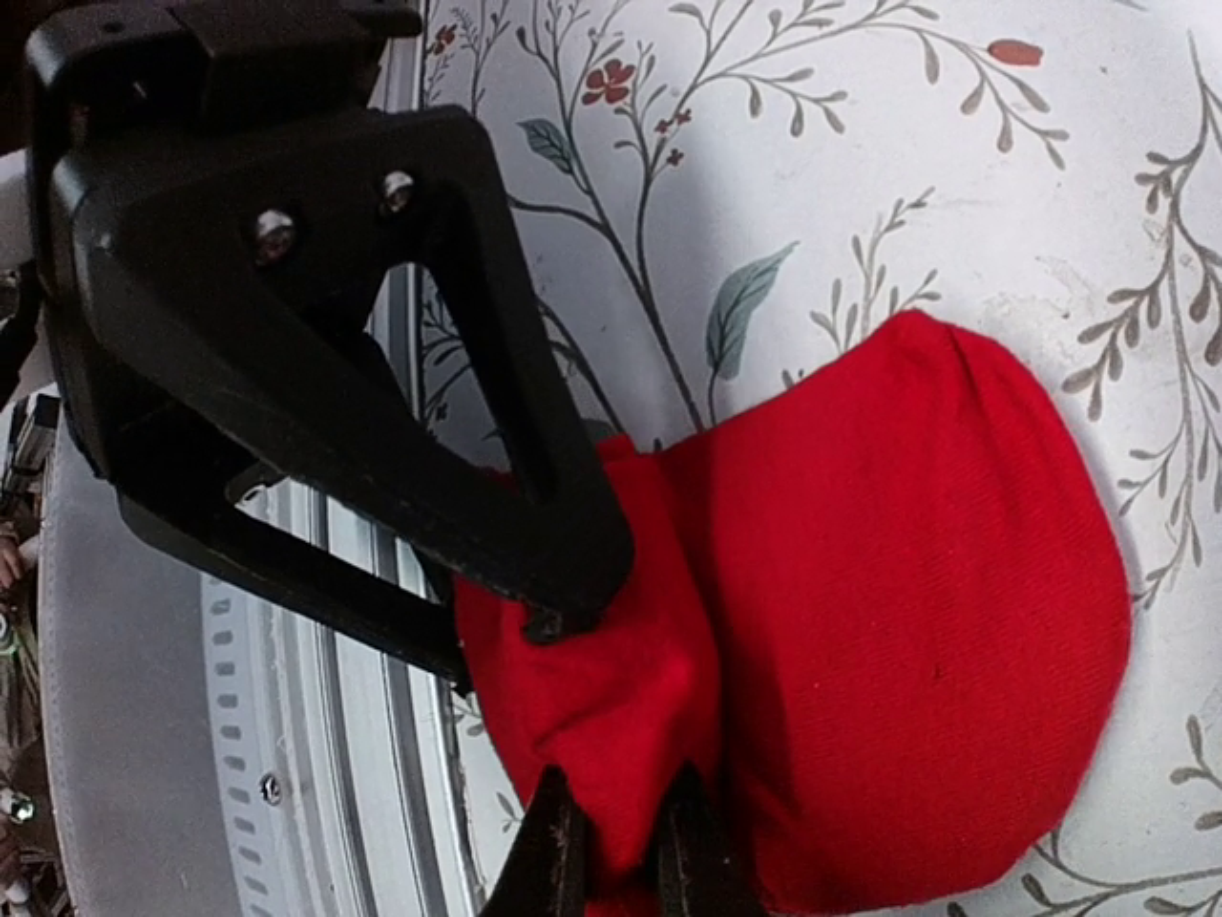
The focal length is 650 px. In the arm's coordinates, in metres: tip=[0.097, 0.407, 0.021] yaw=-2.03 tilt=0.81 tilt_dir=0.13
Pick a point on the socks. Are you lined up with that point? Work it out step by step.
Socks: at (917, 612)
Going straight down, the gripper lands at: (623, 787)
Error right in the picture ≈ 0.044 m
Error up in the picture ≈ 0.026 m
Picture right, in the arm's axes = (cos(yaw), sin(yaw)) = (cos(-2.03), sin(-2.03)) = (-0.443, -0.896)
Picture up, in the arm's axes = (-sin(yaw), cos(yaw)) = (0.896, -0.443)
Move = error right * picture right + error up * picture up = 0.044 * (-0.443, -0.896) + 0.026 * (0.896, -0.443) = (0.004, -0.051) m
Target = tip + move = (0.097, 0.407) + (0.004, -0.051) = (0.101, 0.356) m
Distance to move = sqrt(0.004^2 + (-0.051)^2) = 0.051 m
Lined up (within 0.02 m)? 0.051 >= 0.02, so no
